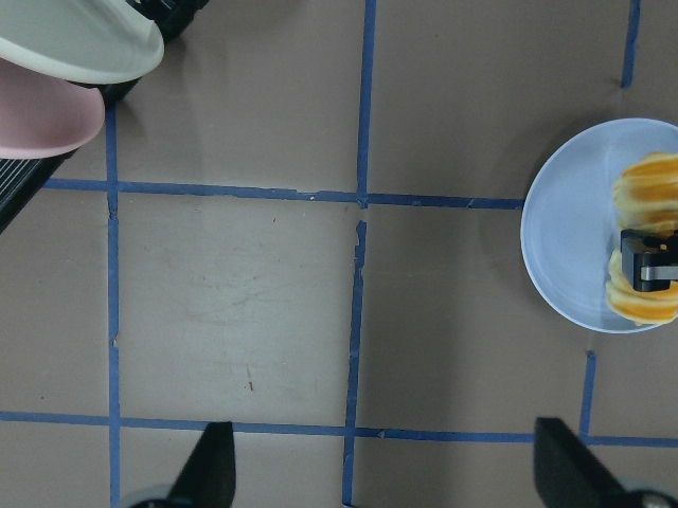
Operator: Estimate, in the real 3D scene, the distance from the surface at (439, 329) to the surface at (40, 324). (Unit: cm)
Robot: 40.1
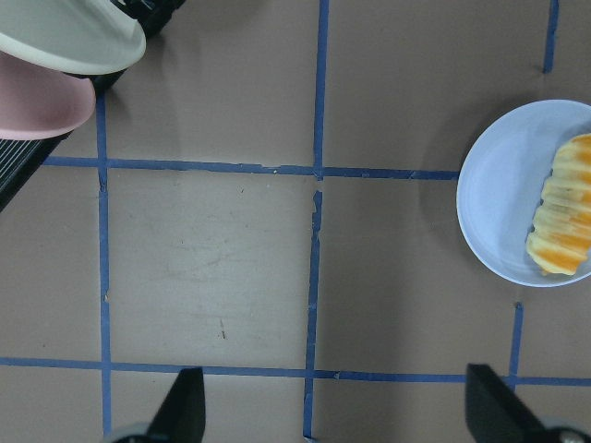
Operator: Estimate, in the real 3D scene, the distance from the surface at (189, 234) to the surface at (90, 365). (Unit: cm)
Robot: 20.5
